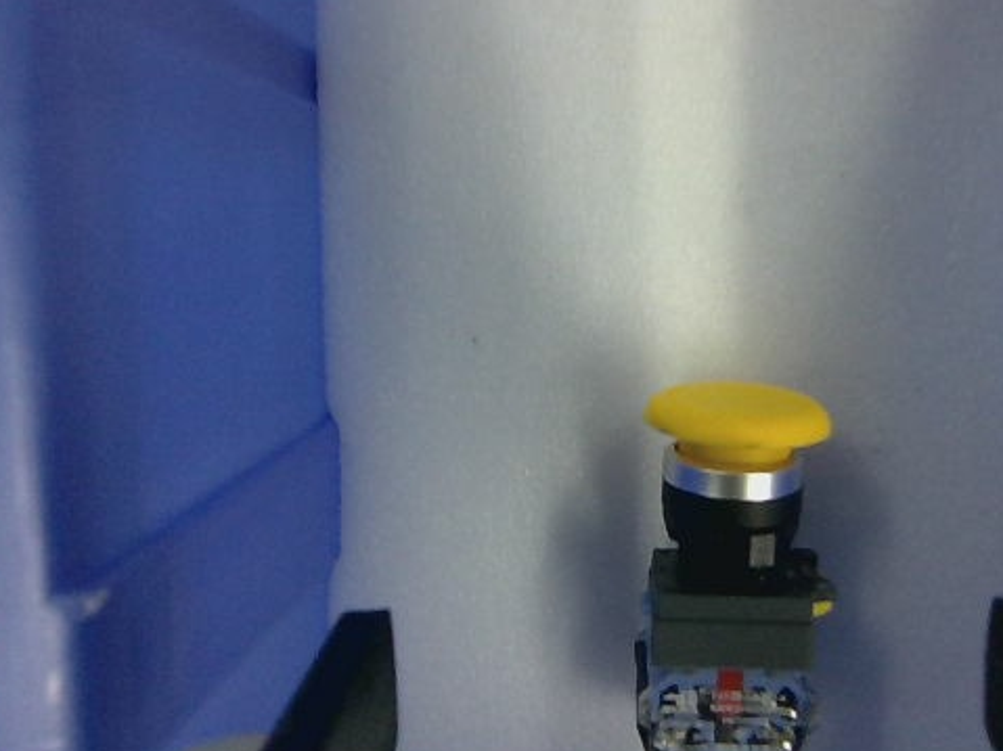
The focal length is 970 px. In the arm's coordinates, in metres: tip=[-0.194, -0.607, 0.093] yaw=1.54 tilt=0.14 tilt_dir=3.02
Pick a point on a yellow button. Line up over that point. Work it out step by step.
Yellow button: at (731, 425)
Where the gripper would land: (669, 562)
Gap right in the picture ~ 0.014 m
Gap up in the picture ~ 0.028 m
Picture right, in the arm's axes = (cos(yaw), sin(yaw)) = (cos(1.54), sin(1.54)) = (0.031, 1.000)
Picture up, in the arm's axes = (-sin(yaw), cos(yaw)) = (-1.000, 0.031)
Move = gap right * picture right + gap up * picture up = 0.014 * (0.031, 1.000) + 0.028 * (-1.000, 0.031) = (-0.028, 0.015) m
New position = tip + move = (-0.194, -0.607) + (-0.028, 0.015) = (-0.222, -0.592) m
Length of the move = sqrt((-0.028)**2 + 0.015**2) = 0.032 m
Lined up to begin with (within 0.02 m)? 0.032 >= 0.02, so no
